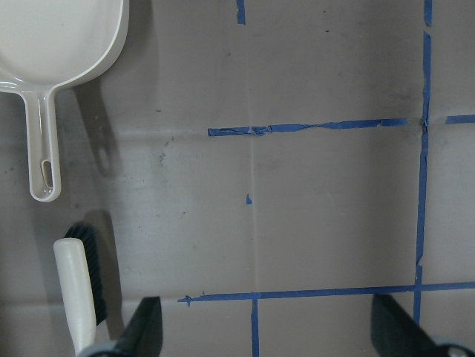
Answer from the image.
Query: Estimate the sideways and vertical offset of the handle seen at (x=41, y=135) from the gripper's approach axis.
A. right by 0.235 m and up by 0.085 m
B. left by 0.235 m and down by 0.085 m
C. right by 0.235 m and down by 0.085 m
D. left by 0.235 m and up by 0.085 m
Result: D
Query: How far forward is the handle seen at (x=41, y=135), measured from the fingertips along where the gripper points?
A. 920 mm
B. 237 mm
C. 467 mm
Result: B
